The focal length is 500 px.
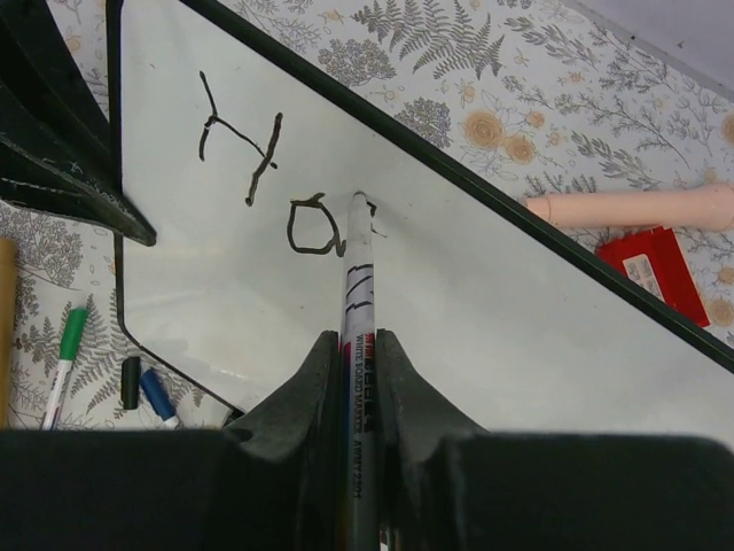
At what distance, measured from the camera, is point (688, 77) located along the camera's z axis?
545mm

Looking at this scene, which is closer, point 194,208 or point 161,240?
point 194,208

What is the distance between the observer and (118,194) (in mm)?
248

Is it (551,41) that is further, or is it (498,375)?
(551,41)

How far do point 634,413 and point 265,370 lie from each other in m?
0.22

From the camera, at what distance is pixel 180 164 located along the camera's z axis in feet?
0.73

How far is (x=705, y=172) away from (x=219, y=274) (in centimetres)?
51.6

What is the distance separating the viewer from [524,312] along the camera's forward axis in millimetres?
211

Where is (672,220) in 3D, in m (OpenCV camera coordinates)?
(0.291, -0.052, 0.474)

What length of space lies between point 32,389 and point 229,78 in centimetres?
34.0

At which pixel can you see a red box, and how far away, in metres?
(662,270), 0.485 metres

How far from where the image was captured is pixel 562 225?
0.46 m

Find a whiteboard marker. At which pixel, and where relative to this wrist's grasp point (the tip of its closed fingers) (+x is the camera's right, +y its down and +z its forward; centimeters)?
(357, 288), offset (0.0, -1.6, -1.2)

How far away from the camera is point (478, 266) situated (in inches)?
7.90

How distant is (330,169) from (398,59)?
1.137 ft

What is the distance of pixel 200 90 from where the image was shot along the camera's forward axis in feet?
0.62

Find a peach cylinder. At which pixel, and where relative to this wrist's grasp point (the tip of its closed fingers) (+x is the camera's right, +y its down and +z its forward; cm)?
[638,207], offset (25.9, -8.4, 32.1)

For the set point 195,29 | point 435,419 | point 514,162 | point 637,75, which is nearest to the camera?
point 435,419

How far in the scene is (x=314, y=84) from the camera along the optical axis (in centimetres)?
16.9

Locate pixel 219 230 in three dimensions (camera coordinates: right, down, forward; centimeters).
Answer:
(-7.4, -2.3, 24.7)
